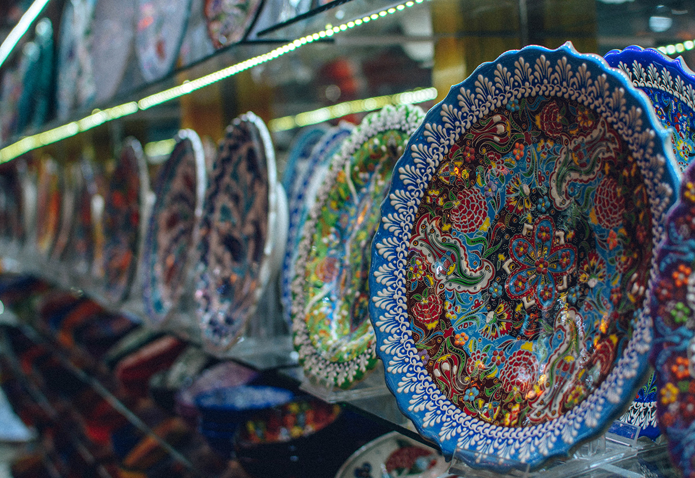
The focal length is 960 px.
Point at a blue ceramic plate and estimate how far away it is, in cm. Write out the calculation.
Location: (522, 258)
Edges: (477, 463), (567, 43)
Size in the image = √((567 - 477)² + (463 - 43)²) = 430 px
Actual size ≈ 29.0 cm
Depth = focal length × actual size / size in the image = 960 × 29.0 / 430 = 64.7 cm
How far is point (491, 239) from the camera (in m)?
0.685
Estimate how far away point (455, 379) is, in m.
0.657
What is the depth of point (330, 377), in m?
0.786
